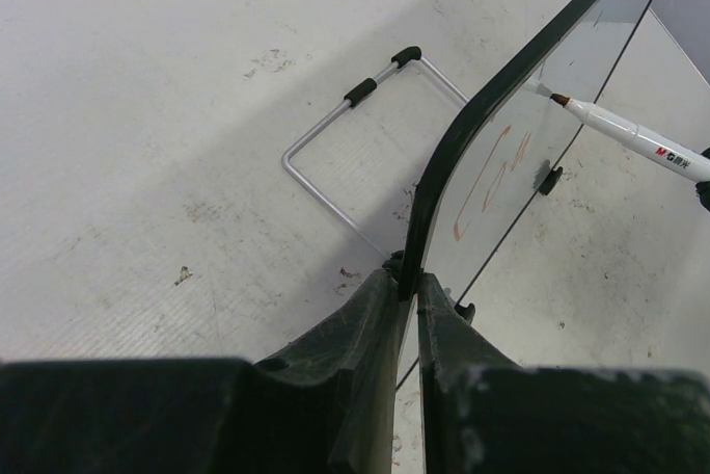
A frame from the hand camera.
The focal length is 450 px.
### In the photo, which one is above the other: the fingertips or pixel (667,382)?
In the photo, the fingertips are above pixel (667,382).

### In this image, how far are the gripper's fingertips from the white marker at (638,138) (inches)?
About 4.3 in from the white marker at (638,138).

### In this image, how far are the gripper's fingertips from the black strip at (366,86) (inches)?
About 9.1 in from the black strip at (366,86).

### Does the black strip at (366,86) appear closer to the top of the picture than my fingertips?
Yes.

